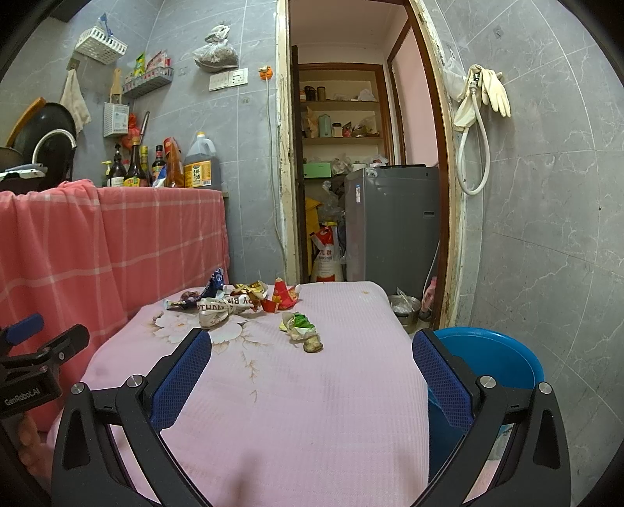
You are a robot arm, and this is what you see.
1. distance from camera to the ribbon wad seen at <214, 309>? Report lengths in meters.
Approximately 0.306 m
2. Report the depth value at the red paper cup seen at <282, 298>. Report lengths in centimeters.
Approximately 36.7 cm
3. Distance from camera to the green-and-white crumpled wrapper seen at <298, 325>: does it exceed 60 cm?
No
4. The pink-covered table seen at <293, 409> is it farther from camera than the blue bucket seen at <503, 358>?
No
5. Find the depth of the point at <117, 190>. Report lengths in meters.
Approximately 0.308 m
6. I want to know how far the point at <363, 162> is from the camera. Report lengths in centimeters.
Approximately 207.3 cm
